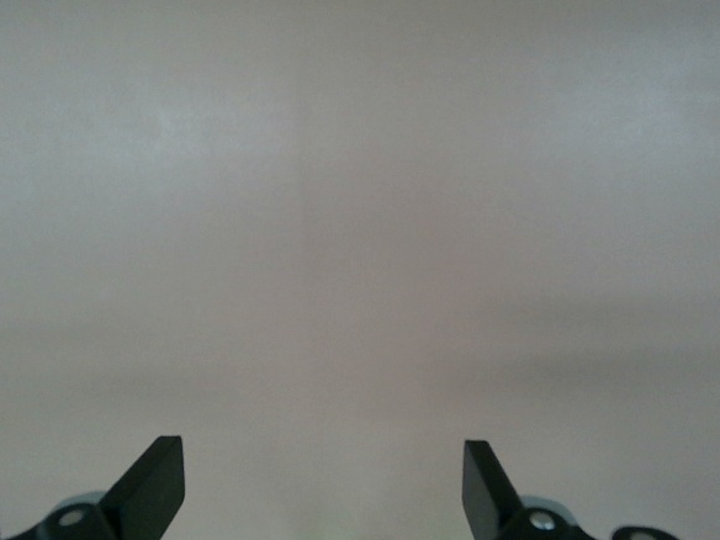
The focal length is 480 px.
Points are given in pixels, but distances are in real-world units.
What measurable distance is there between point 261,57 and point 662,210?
1.732 ft

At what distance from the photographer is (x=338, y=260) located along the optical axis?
2.027ft

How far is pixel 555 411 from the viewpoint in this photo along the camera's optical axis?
0.639 meters

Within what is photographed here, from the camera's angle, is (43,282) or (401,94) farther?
(43,282)

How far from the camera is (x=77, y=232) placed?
2.059 feet

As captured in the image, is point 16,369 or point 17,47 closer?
point 17,47

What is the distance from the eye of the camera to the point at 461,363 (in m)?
0.634

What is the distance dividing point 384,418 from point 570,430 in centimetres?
25.3

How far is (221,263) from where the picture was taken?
0.626 meters

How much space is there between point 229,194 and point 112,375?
30.7cm

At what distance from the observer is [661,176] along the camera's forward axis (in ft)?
1.909

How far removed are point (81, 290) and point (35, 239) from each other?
0.090 meters

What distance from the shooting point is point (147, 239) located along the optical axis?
0.625 m

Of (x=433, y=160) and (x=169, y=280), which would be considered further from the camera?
(x=169, y=280)

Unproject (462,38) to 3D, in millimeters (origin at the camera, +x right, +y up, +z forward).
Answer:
(122, 274, 566)

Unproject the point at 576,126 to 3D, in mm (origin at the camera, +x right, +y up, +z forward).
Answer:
(262, 174, 577)

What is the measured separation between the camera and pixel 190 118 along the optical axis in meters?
0.597

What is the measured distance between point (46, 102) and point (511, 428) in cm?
74.2

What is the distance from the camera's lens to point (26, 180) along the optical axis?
24.37 inches

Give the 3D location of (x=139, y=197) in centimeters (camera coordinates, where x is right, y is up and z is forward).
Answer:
(-28.5, 9.3, 61.6)

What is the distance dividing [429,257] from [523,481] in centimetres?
34.4
